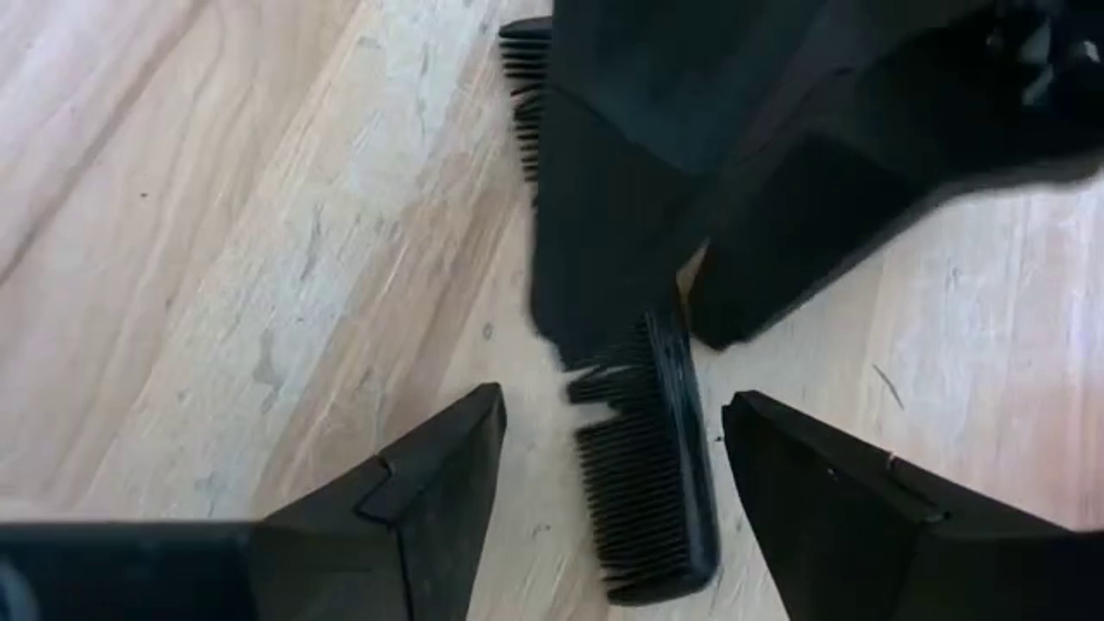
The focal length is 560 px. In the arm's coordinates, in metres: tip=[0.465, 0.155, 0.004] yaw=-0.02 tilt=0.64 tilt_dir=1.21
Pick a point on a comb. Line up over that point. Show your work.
Comb: pixel (647, 457)
Going straight down, the gripper lands at: (603, 408)
Gap right in the image: about 0.009 m
Gap up in the image: about -0.010 m
Image right, in the arm's axes = (cos(yaw), sin(yaw)) = (cos(-0.02), sin(-0.02)) = (1.000, -0.020)
Image up, in the arm's axes = (-sin(yaw), cos(yaw)) = (0.020, 1.000)
Move = gap right * image right + gap up * image up = 0.009 * (1.000, -0.020) + (-0.010) * (0.020, 1.000) = (0.009, -0.010) m
Target = tip + move = (0.465, 0.155) + (0.009, -0.010) = (0.474, 0.145) m
Length of the move = sqrt(0.009^2 + (-0.010)^2) = 0.013 m
Lined up before the move (within 0.02 m)? 0.013 < 0.02, so yes
